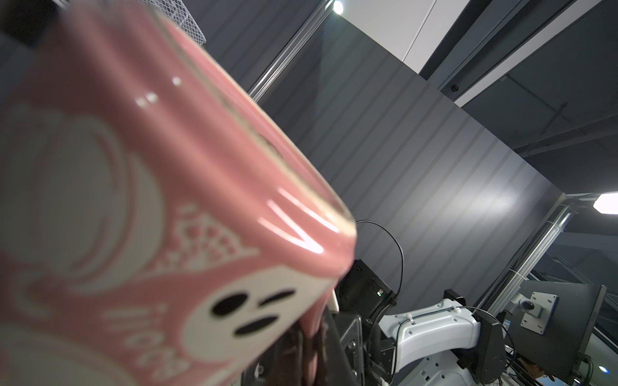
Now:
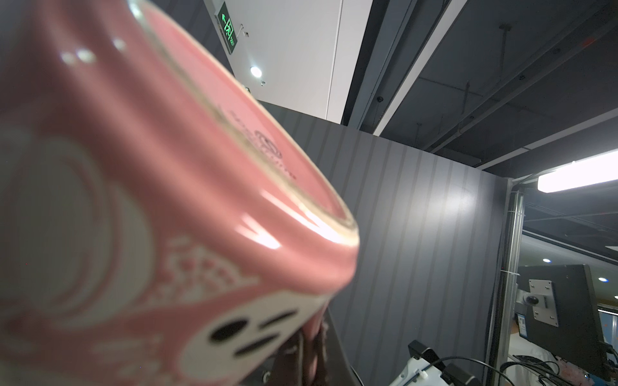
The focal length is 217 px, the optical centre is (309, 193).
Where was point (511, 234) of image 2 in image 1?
[538, 241]
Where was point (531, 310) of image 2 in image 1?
[521, 315]
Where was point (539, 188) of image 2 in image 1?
[595, 207]
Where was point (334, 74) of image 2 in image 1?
[417, 38]
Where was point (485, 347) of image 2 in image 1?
hidden
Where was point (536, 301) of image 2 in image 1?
[531, 307]
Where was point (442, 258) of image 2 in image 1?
[457, 235]
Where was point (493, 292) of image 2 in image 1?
[492, 285]
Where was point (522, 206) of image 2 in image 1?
[565, 221]
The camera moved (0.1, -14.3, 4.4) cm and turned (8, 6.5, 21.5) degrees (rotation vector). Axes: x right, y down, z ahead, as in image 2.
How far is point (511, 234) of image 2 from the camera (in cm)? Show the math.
Match in image 1: (538, 241)
Lens distortion: small
Without the rotation = (538, 241) rotated by (-8, -6.5, -21.5) degrees = (501, 190)
Disparity in y = 190 − 234 = -44 px
Pixels from centre = 190 − 193 = -3 px
Depth = (focal length × move down − pixels from centre × move ahead) / disparity = (217 × (-14.3) − (-3) × 4.4) / (-44) = (-3103.1 − (-13.2)) / (-44) = -3089.9 / (-44) = 70.2 cm
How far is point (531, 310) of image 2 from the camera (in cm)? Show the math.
Match in image 1: (521, 315)
Lens distortion: small, but non-square pixels can throw off triangulation
Depth by eye ≈ 69.5 cm
